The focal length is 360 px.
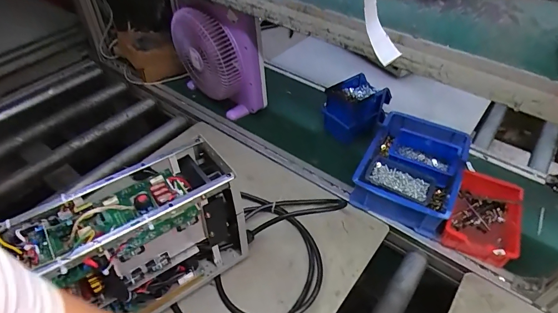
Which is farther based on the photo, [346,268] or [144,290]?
[346,268]

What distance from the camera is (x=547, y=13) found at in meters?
0.639

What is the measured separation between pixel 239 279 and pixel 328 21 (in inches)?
20.32

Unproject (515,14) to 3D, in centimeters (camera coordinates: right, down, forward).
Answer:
(41.8, -25.2, 63.3)

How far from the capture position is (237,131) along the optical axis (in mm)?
998

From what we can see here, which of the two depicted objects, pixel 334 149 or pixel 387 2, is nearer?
pixel 387 2

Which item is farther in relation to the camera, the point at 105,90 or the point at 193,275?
the point at 105,90

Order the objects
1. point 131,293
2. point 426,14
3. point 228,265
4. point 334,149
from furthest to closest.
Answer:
point 334,149
point 228,265
point 426,14
point 131,293

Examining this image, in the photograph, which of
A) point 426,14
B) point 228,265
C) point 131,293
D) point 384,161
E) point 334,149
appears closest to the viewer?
point 131,293

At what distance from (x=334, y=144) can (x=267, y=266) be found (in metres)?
0.447

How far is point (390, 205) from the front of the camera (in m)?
0.797

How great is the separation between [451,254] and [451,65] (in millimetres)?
402

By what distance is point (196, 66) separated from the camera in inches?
39.86

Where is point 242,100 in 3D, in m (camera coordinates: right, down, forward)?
(-0.102, -0.159, 1.008)

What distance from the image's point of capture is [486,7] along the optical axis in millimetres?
666

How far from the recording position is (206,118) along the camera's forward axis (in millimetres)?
1073

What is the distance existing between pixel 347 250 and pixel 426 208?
182 mm

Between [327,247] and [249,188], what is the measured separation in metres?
0.235

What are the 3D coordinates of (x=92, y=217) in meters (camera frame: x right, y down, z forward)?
(-0.290, 0.096, 0.558)

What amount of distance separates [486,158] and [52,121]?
1.235 m

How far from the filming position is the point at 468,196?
835mm

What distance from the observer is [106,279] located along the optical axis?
0.498 metres

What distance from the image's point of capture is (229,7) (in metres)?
0.814
